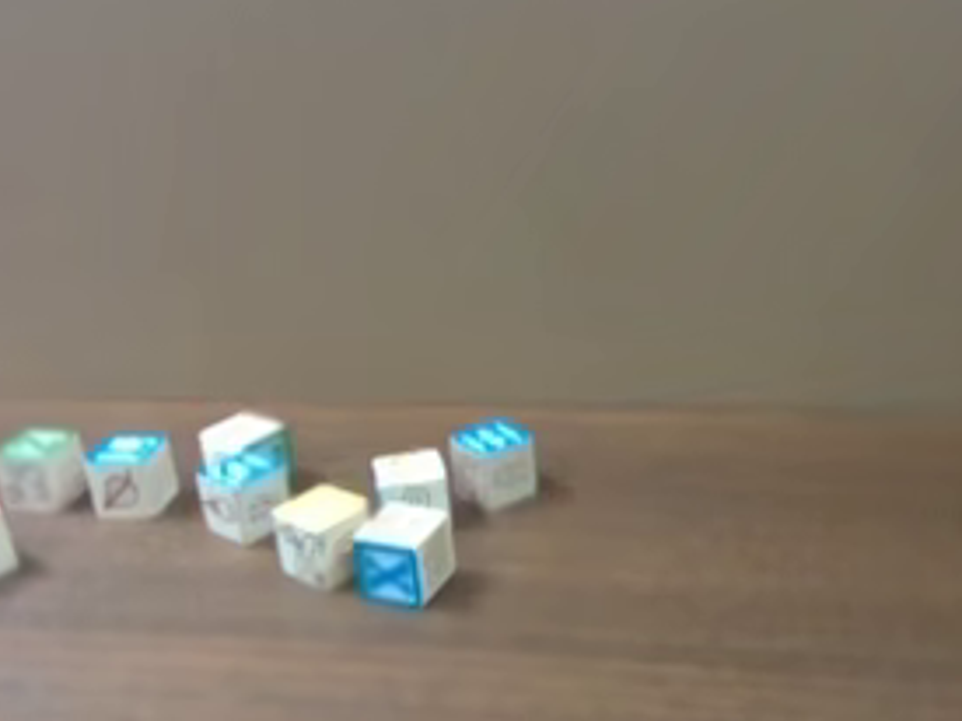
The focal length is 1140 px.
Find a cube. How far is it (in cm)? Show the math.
Position in the image: (404, 544)
Opposite edges: (404, 505), (404, 607)
Apparent size = 607 - 505 = 102 px
True size ≈ 4.2 cm
Distance from the camera = focal length · true size / apparent size = 1140 · 4.2 / 102 = 46.9 cm
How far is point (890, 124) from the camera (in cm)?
56.2
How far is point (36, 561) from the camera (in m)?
0.51
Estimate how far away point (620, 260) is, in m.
0.61
